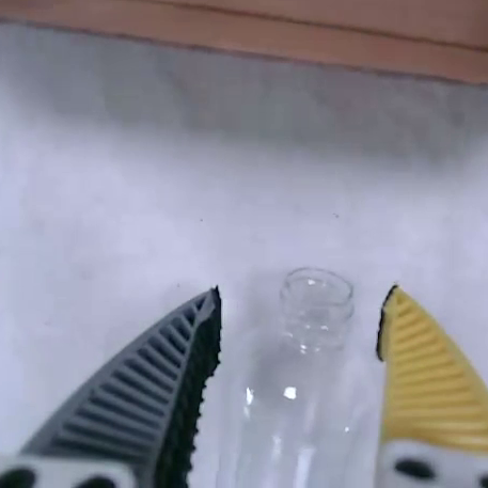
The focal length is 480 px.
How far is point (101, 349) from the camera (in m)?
0.158
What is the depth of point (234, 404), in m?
0.166
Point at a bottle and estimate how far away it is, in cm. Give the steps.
Pixel: (295, 405)
Edges: (231, 376), (363, 381)
Size in the image = √((363 − 231)² + (381 − 376)²) = 132 px
Real size ≈ 4.4 cm
Distance = focal length × real size ÷ size in the image = 480 × 4.4 ÷ 132 = 16.0 cm
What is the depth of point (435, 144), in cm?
12.8
